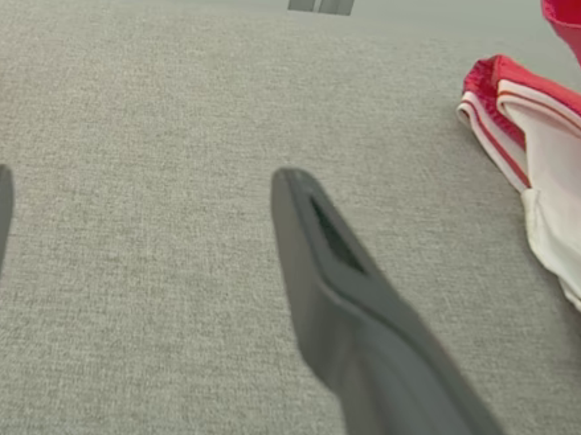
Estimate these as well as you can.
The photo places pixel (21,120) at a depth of 29.8 cm.
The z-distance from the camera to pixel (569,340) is 27.0 cm.
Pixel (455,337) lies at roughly 25.9 cm from the camera.
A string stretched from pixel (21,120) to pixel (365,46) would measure 24.2 cm.
